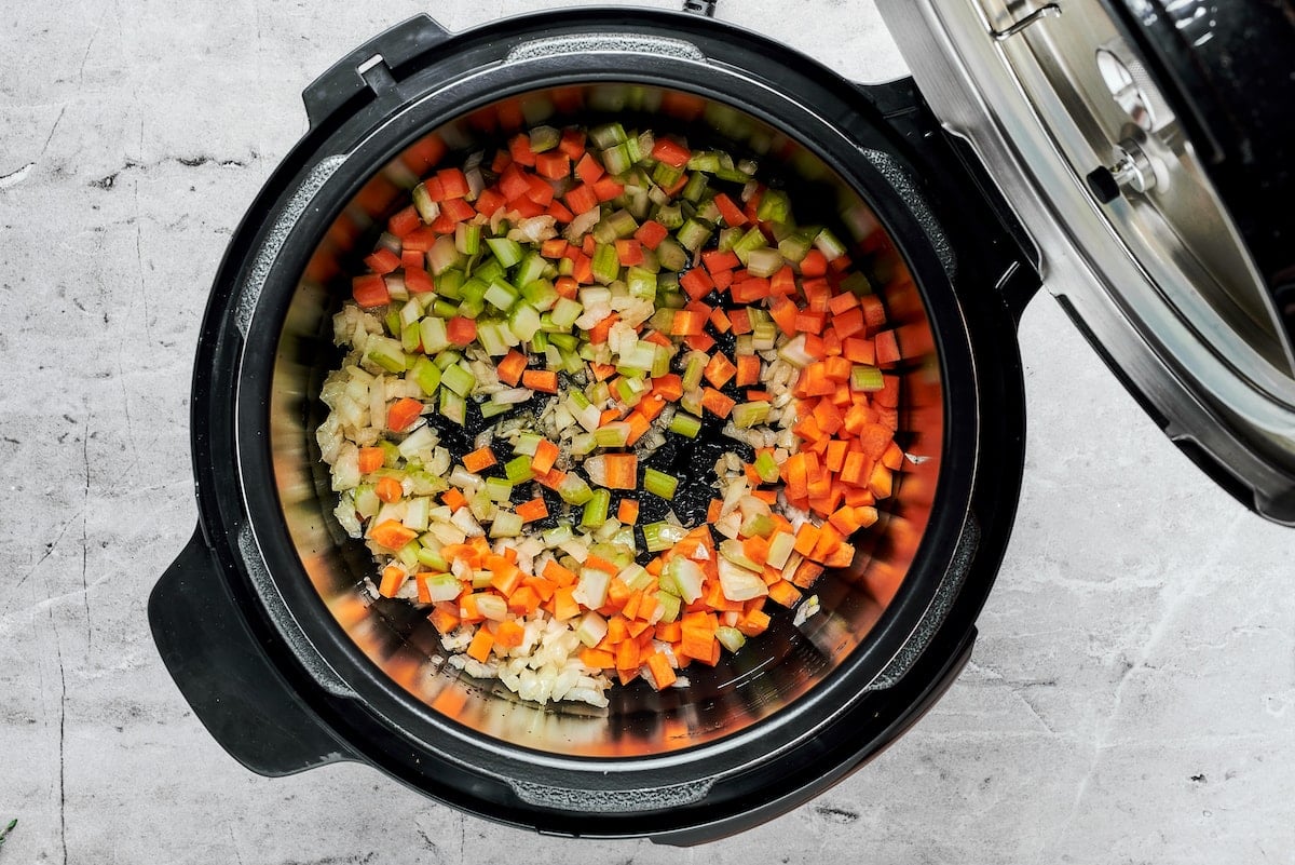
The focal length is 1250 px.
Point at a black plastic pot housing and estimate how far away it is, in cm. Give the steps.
Position in the image: (376, 657)
Endpoints: (175, 676), (997, 210)
Size in the image = √((997 - 175)² + (676 - 210)²) = 945 px
Physical size ≈ 31.8 cm
Depth = focal length · physical size / size in the image = 1250 · 31.8 / 945 = 42.1 cm
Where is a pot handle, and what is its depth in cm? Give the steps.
Position in the image: (232, 671)
Endpoints: (164, 572), (297, 769)
Size in the image = √((297 - 164)² + (769 - 572)²) = 238 px
Physical size ≈ 8.1 cm
Depth = focal length · physical size / size in the image = 1250 · 8.1 / 238 = 42.5 cm
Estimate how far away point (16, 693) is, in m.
0.524
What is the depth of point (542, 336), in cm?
48.0
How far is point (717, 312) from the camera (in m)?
0.484
